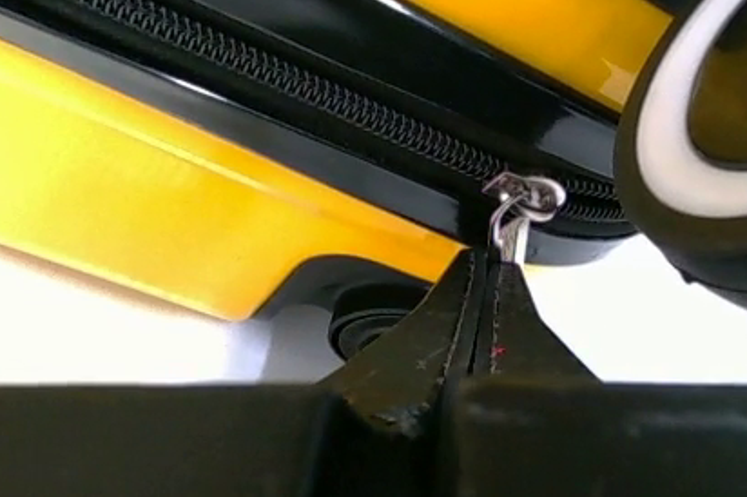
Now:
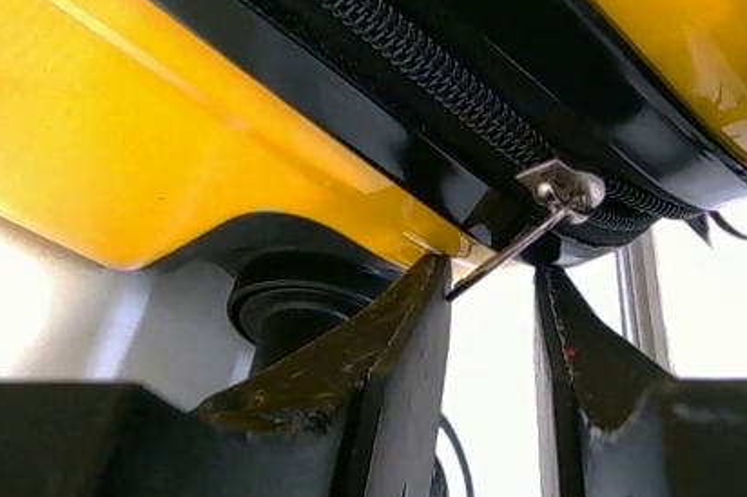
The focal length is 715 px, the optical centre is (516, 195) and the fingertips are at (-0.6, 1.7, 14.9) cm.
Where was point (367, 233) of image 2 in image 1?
[398, 258]
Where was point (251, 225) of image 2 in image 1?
[314, 268]
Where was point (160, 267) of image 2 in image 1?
[264, 314]
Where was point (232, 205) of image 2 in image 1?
[294, 255]
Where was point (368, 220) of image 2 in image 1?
[395, 249]
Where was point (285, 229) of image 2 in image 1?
[341, 267]
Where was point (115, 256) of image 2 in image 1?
[231, 311]
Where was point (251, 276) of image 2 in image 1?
[340, 311]
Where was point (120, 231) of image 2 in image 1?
[226, 289]
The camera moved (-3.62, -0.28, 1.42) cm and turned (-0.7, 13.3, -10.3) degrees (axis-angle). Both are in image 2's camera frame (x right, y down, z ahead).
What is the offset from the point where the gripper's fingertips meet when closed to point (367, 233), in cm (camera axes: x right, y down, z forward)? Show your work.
In image 1: (398, 258)
Lens distortion: small
Without the rotation = (398, 258) rotated by (0.7, -13.3, 10.3) degrees = (209, 214)
Parallax in x = 209 − 367 = -158 px
Pixels from centre = 209 − 516 = -307 px
Depth = (focal length × move right − pixels from centre × move ahead) / parallax = (715 × (-3.62) − (-307) × 1.42) / (-158) = (-2588.3 − (-435.94)) / (-158) = -2152.36 / (-158) = 13.6 cm
Right of the camera = (x − centre x) × depth / focal length = (367 − 516) × 13.6 / 715 = -2.8 cm
Down from the camera = (y − centre y) × depth / focal length = (233 − 195) × 13.6 / 715 = 0.7 cm
Offset = (right, down, depth) − fingertips = (-2.8, 0.7, 13.6) − (-0.6, 1.7, 14.9) = (-2.2, -1.0, -1.3) cm
Is that point where the fingertips would close? maybe
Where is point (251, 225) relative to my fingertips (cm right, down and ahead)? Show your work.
In image 1: (314, 268)
Lens distortion: small
Without the rotation = (314, 268) rotated by (0.7, -13.3, 10.3) degrees = (109, 209)
Parallax in x = 109 − 251 = -142 px
Pixels from centre = 109 − 516 = -407 px
Depth = (focal length × move right − pixels from centre × move ahead) / parallax = (715 × (-3.62) − (-407) × 1.42) / (-142) = (-2588.3 − (-577.94)) / (-142) = -2010.36 / (-142) = 14.2 cm
Right of the camera = (x − centre x) × depth / focal length = (251 − 516) × 14.2 / 715 = -5.3 cm
Down from the camera = (y − centre y) × depth / focal length = (225 − 195) × 14.2 / 715 = 0.6 cm
Offset = (right, down, depth) − fingertips = (-5.3, 0.6, 14.2) − (-0.6, 1.7, 14.9) = (-4.7, -1.1, -0.7) cm
Is that point where the fingertips would close? maybe
